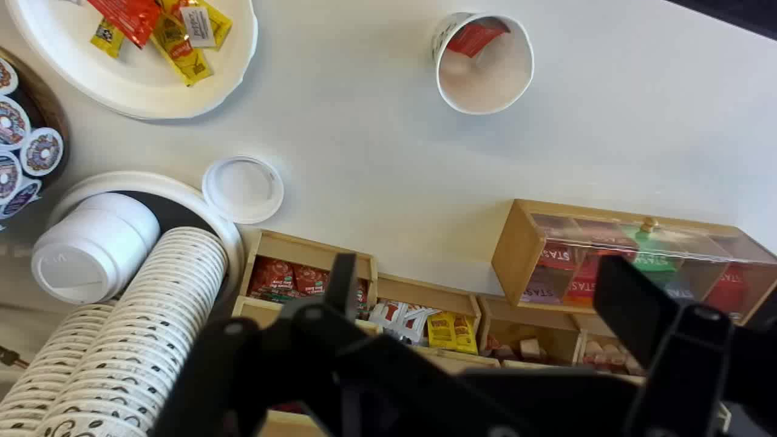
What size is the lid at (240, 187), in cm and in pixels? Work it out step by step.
Actual size ≈ 9.1 cm
Endpoints: (206, 172), (279, 206)
Size in the image = √((279 − 206)² + (206 − 172)²) = 81 px
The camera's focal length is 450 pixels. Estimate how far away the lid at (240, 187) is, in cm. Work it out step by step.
Distance = focal length × actual size / size in the image = 450 × 9.1 / 81 = 50.6 cm
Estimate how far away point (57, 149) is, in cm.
46.5
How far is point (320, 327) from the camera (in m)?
0.110
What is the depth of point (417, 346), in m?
0.583
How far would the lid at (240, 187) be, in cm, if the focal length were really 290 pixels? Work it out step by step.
Distance = focal length × actual size / size in the image = 290 × 9.1 / 81 = 32.6 cm
